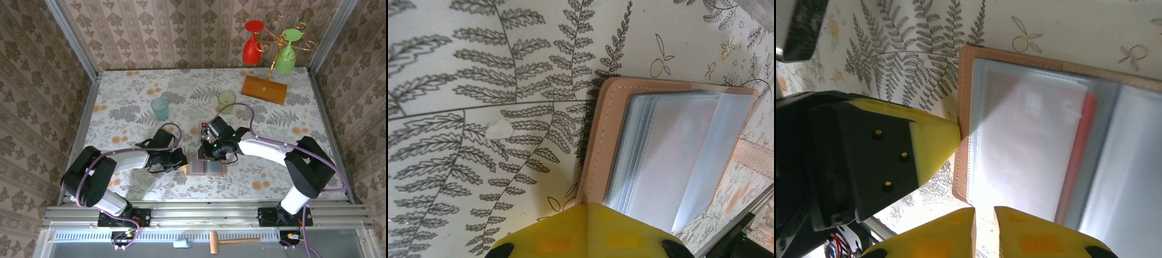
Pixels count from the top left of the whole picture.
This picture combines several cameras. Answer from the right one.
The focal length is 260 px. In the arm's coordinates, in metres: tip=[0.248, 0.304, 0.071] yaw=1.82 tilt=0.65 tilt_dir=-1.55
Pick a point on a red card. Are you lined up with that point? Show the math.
Red card: at (1079, 143)
Going straight down, the gripper lands at: (1040, 167)
Gap right in the picture ≈ 0.018 m
Gap up in the picture ≈ 0.017 m
Picture right, in the arm's axes = (cos(yaw), sin(yaw)) = (cos(1.82), sin(1.82)) = (-0.247, 0.969)
Picture up, in the arm's axes = (-sin(yaw), cos(yaw)) = (-0.969, -0.247)
Move = gap right × picture right + gap up × picture up = 0.018 × (-0.247, 0.969) + 0.017 × (-0.969, -0.247) = (-0.021, 0.013) m
Goal = tip + move = (0.248, 0.304) + (-0.021, 0.013) = (0.227, 0.317) m
Length of the move = √((-0.021)² + 0.013²) = 0.025 m
Lined up (within 0.02 m)? 0.025 ≥ 0.02, so no
